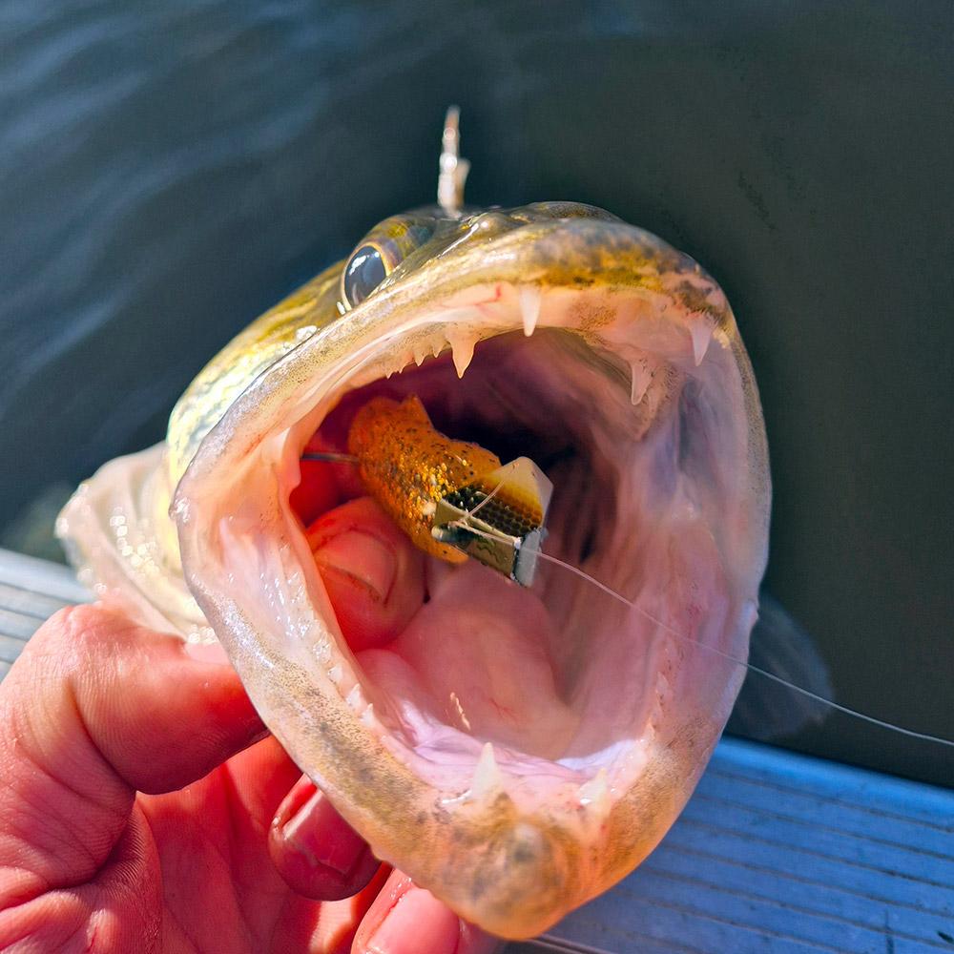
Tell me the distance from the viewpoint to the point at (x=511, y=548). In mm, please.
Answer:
187 millimetres
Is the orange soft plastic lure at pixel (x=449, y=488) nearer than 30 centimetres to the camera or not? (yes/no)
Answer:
yes
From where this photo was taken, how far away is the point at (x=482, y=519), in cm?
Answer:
19.0 centimetres
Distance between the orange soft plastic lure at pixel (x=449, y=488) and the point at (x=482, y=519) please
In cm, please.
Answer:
0.8 centimetres
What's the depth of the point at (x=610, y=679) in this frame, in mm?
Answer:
189 millimetres
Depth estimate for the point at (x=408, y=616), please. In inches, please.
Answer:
7.9 inches
